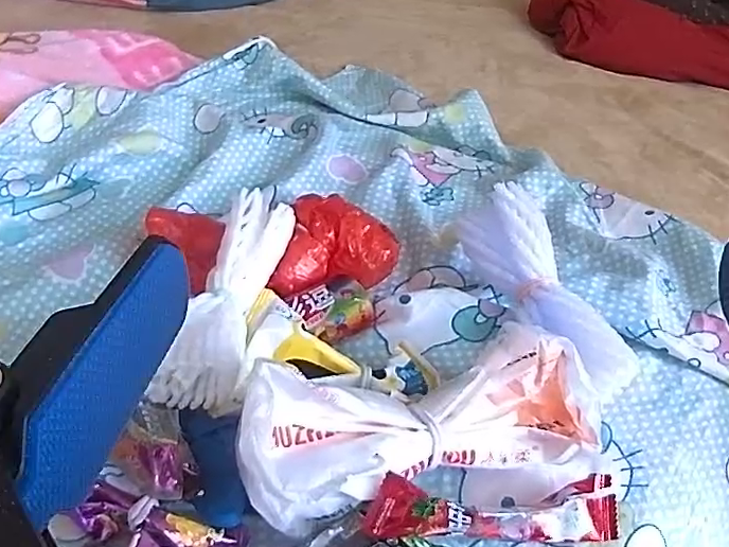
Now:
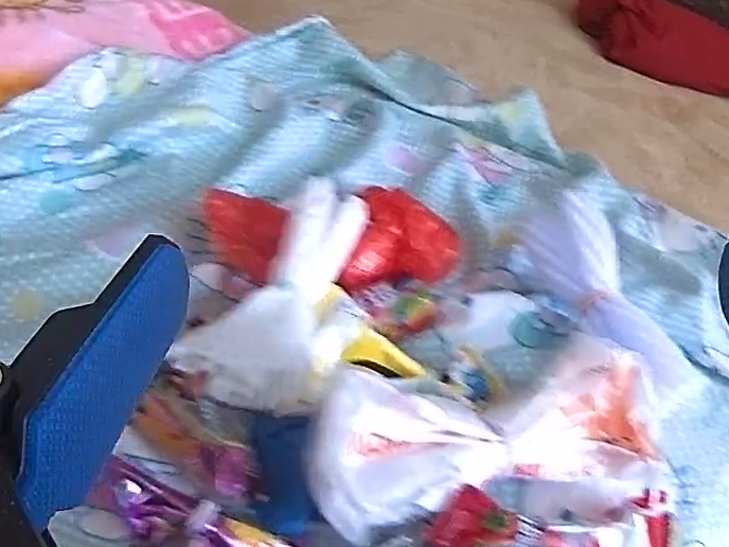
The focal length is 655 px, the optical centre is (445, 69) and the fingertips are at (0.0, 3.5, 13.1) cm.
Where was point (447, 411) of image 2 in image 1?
[369, 403]
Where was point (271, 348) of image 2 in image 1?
[203, 351]
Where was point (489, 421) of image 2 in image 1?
[415, 411]
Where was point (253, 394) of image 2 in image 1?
[187, 395]
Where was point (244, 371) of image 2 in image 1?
[178, 373]
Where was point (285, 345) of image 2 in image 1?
[216, 347]
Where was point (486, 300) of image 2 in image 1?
[426, 297]
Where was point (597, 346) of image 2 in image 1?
[528, 334]
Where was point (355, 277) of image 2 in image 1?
[292, 282]
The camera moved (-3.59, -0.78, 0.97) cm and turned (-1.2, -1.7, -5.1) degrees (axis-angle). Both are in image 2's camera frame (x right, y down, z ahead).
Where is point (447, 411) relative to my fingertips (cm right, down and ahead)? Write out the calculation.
In image 1: (369, 403)
Lens distortion: too large to triangulate
Depth ≈ 22.7 cm
Right of the camera ≈ 0.1 cm
Down from the camera ≈ 13.2 cm
Offset = (right, down, depth) − fingertips = (0.1, 13.2, 22.7) − (0.0, 3.5, 13.1) = (0.1, 9.7, 9.6) cm
Is that point where the fingertips would close? no
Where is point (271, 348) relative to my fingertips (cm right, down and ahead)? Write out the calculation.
In image 1: (203, 351)
Lens distortion: too large to triangulate
Depth ≈ 23.7 cm
Right of the camera ≈ -6.9 cm
Down from the camera ≈ 11.1 cm
Offset = (right, down, depth) − fingertips = (-6.9, 11.1, 23.7) − (0.0, 3.5, 13.1) = (-6.9, 7.6, 10.6) cm
Is that point where the fingertips would close? no
